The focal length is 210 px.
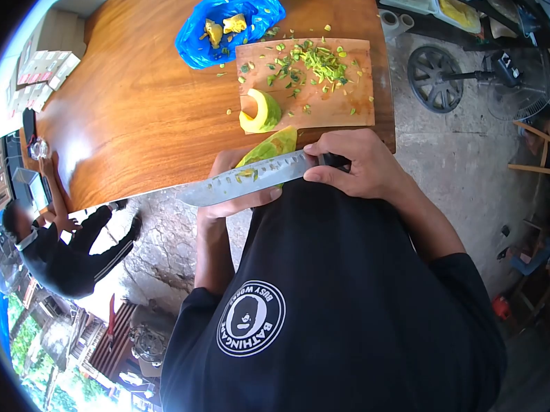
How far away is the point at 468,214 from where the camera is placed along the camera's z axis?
55.71 inches

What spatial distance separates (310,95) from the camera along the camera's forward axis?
0.498m

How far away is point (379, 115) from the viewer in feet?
1.677

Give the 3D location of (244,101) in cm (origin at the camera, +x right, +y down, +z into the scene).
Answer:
(-8.7, -27.9, 51.8)

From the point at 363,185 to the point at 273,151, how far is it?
11.6 centimetres

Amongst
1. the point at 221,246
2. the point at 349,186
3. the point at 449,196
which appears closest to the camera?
the point at 349,186

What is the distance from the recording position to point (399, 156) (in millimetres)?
1279

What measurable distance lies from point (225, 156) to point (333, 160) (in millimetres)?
140

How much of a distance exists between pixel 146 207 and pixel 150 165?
1314mm

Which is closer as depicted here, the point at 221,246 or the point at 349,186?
the point at 349,186

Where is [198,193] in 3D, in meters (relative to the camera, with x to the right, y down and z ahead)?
(-0.080, -0.013, 0.212)

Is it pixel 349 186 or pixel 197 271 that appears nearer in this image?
pixel 349 186

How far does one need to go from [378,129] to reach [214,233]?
51.0 cm

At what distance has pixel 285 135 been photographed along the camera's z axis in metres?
0.265

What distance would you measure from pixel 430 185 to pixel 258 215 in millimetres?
1604

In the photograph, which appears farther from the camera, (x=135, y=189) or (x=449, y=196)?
(x=449, y=196)

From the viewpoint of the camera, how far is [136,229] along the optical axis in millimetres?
1784

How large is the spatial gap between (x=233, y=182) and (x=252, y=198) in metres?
0.037

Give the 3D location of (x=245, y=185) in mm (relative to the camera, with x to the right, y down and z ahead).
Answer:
(-32, -22, 226)

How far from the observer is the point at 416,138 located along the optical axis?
120.6 centimetres

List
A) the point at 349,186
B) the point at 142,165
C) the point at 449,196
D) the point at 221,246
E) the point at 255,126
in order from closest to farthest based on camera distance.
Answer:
the point at 349,186, the point at 221,246, the point at 255,126, the point at 142,165, the point at 449,196

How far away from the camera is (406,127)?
1190 millimetres

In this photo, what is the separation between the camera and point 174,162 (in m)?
0.632
